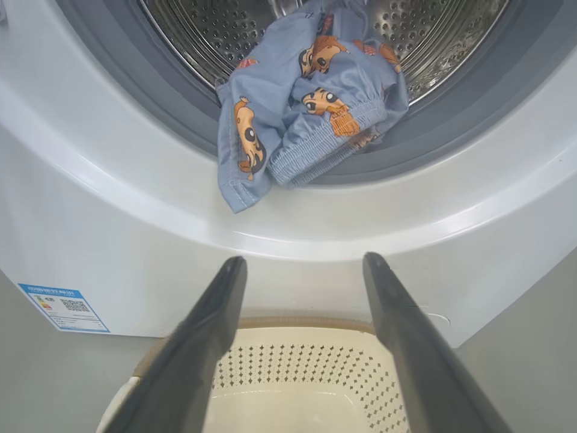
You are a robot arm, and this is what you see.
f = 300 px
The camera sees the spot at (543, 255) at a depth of 11 in.
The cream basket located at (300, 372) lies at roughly 15 in from the camera.
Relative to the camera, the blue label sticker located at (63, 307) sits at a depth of 13 in.
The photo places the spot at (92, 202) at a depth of 9 in.
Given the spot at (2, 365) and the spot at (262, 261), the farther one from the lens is the spot at (2, 365).
